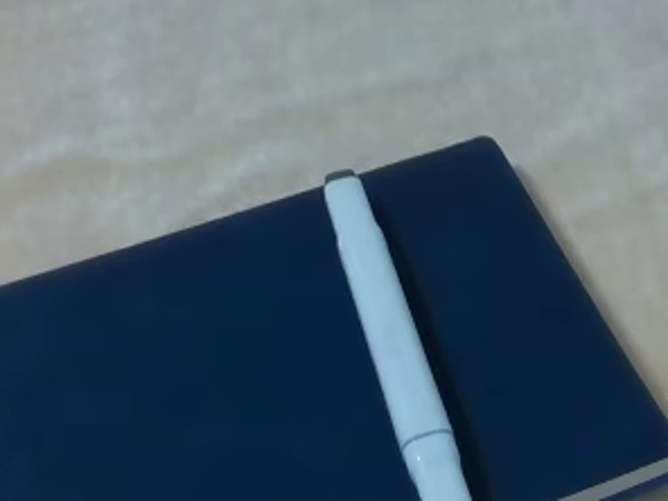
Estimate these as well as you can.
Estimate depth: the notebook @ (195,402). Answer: 42.9 cm, roughly.
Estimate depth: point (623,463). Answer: 39.7 cm, roughly.
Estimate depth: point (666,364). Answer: 43.9 cm, roughly.
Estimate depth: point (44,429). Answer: 42.9 cm, roughly.
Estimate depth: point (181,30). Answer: 57.3 cm, roughly.
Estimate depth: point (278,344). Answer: 44.1 cm, roughly.
